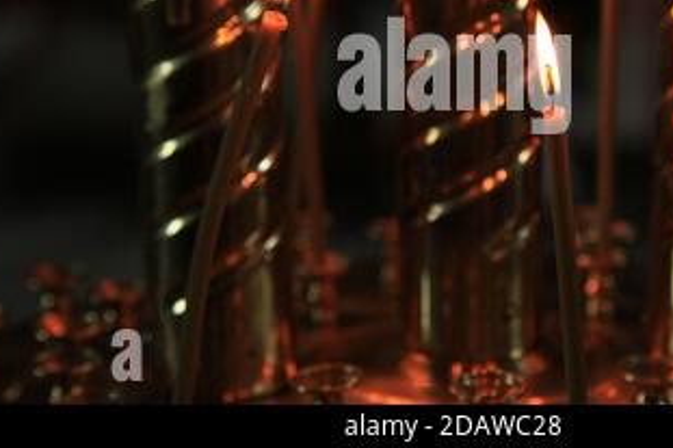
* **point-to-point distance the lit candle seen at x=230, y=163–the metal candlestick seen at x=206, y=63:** 11 cm
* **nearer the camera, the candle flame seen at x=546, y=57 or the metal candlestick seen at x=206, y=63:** the candle flame
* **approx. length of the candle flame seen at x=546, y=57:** 3 cm
